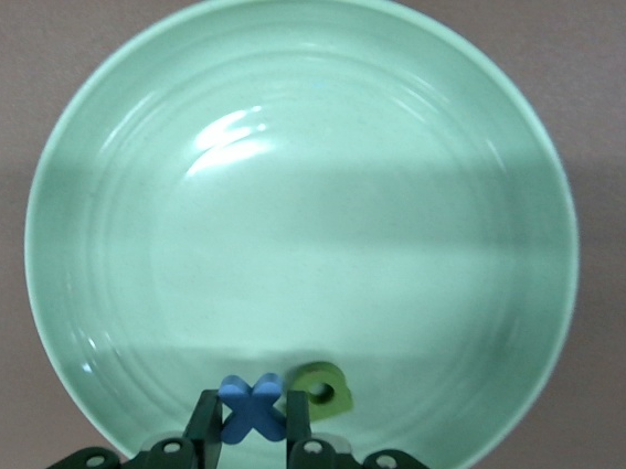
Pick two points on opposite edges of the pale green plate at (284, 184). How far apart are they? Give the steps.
Physical size ≈ 19.2 cm
Edge pixels: (29, 212), (576, 250)
Apparent size = sqrt((576 - 29)^2 + (250 - 212)^2) = 548 px
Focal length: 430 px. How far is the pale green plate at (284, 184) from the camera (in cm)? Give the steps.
Depth = focal length * physical size / apparent size = 430 * 19.2 / 548 = 15.1 cm
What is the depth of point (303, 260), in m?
0.17
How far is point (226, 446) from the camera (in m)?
0.20
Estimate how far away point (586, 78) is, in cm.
15.5
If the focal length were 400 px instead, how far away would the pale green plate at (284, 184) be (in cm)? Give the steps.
Depth = focal length * physical size / apparent size = 400 * 19.2 / 548 = 14.0 cm
